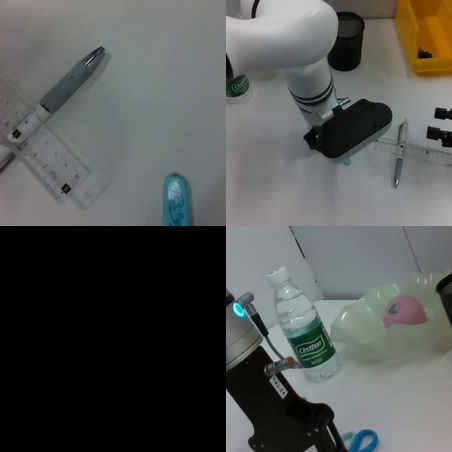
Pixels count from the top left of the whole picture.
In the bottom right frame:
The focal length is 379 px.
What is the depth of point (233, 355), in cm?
31.1
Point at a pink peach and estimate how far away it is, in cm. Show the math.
Pixel: (405, 310)
Edges: (385, 311), (423, 308)
Size in the image = √((423 − 385)² + (311 − 308)²) = 38 px
Real size ≈ 5.8 cm
Distance from the camera = focal length × real size ÷ size in the image = 379 × 5.8 ÷ 38 = 57.8 cm
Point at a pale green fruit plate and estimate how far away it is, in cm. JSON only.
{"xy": [368, 333], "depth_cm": 63.1}
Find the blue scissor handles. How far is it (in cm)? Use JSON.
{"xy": [361, 442], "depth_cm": 39.7}
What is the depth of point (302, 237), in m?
0.957
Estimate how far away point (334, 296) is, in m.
0.984
